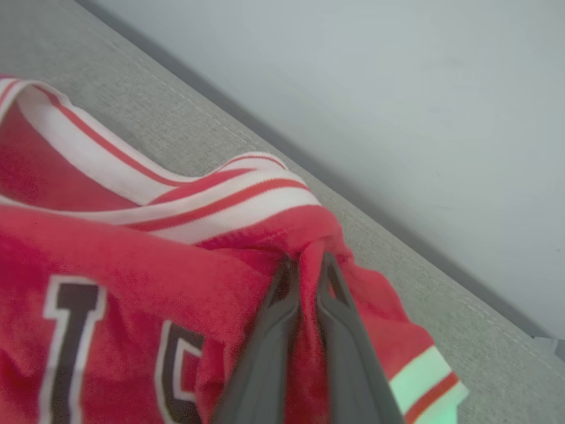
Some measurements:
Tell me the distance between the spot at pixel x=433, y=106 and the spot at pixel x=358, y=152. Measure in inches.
3.2 inches
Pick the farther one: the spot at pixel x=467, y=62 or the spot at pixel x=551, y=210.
The spot at pixel x=551, y=210
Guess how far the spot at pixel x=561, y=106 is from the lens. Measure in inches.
5.3 inches
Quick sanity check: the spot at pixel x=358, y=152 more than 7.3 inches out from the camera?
Yes
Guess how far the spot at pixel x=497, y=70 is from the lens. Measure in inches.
5.5 inches
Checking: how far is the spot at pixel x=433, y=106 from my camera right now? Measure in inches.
7.0 inches
